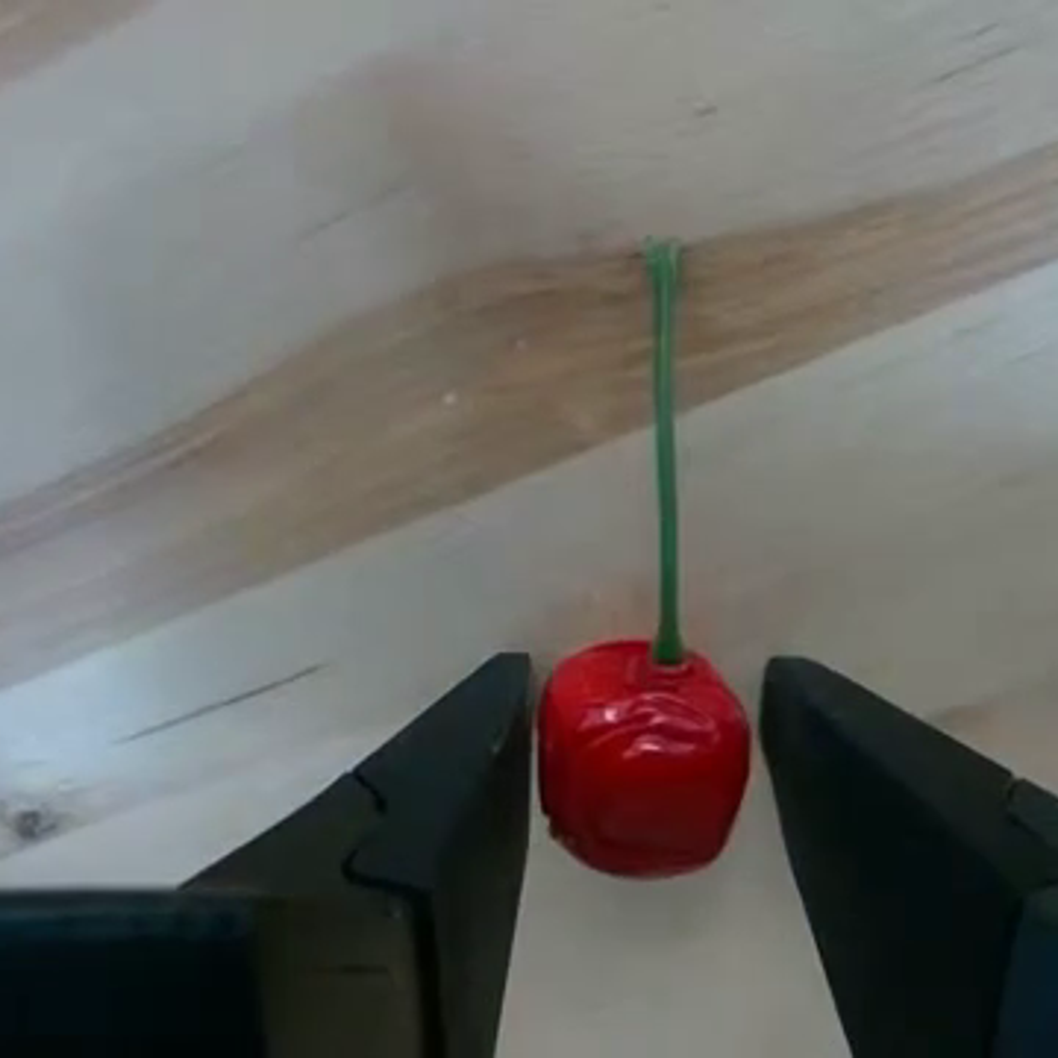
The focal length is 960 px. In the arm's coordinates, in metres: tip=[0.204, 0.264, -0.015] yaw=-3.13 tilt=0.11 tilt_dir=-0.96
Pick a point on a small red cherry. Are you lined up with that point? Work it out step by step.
Small red cherry: pixel (642, 768)
Where the gripper would land: (671, 703)
Error right in the image: about -0.004 m
Error up in the image: about -0.001 m
Image right, in the arm's axes = (cos(yaw), sin(yaw)) = (cos(-3.13), sin(-3.13)) = (-1.000, -0.012)
Image up, in the arm's axes = (-sin(yaw), cos(yaw)) = (0.012, -1.000)
Move = error right * image right + error up * image up = -0.004 * (-1.000, -0.012) + (-0.001) * (0.012, -1.000) = (0.004, 0.001) m
New position = tip + move = (0.204, 0.264) + (0.004, 0.001) = (0.208, 0.265) m
Distance to move = sqrt(0.004^2 + 0.001^2) = 0.004 m
Lined up (within 0.02 m)? 0.004 < 0.02, so yes
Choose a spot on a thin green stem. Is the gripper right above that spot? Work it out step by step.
Thin green stem: pixel (662, 442)
Where the gripper would land: (671, 703)
Error right in the image: about -0.002 m
Error up in the image: about 0.030 m
Image right, in the arm's axes = (cos(yaw), sin(yaw)) = (cos(-3.13), sin(-3.13)) = (-1.000, -0.012)
Image up, in the arm's axes = (-sin(yaw), cos(yaw)) = (0.012, -1.000)
Move = error right * image right + error up * image up = -0.002 * (-1.000, -0.012) + 0.030 * (0.012, -1.000) = (0.002, -0.030) m
New position = tip + move = (0.204, 0.264) + (0.002, -0.030) = (0.206, 0.234) m
Distance to move = sqrt(0.002^2 + (-0.030)^2) = 0.030 m
Lined up (within 0.02 m)? 0.030 >= 0.02, so no
